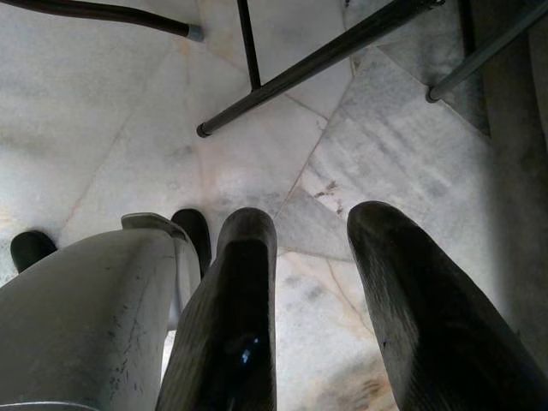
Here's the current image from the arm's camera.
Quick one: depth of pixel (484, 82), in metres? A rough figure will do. The depth is 0.64 metres.
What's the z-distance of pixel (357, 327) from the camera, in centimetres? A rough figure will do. Estimated at 66 centimetres.
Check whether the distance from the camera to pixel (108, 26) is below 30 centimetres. no
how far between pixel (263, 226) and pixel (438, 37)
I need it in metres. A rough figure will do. approx 0.72 metres
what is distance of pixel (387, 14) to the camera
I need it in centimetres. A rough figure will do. Around 29 centimetres.
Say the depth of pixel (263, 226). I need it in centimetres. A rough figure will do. It's 9 centimetres away.
